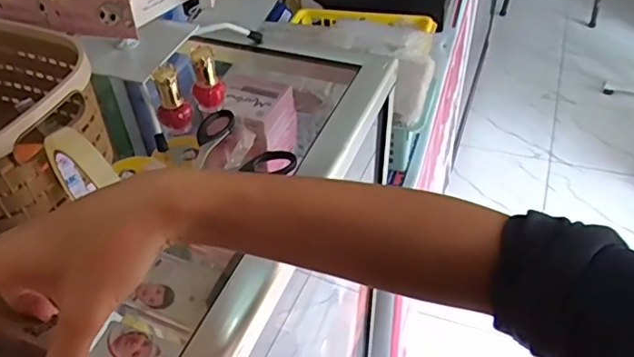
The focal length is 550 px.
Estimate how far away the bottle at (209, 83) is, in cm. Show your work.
Opposite edges: (193, 49), (216, 111)
True size ≈ 5.9 cm
Apparent size = √((216 - 193)² + (111 - 49)²) = 66 px
Distance = focal length · true size / apparent size = 550 · 5.9 / 66 = 49.2 cm
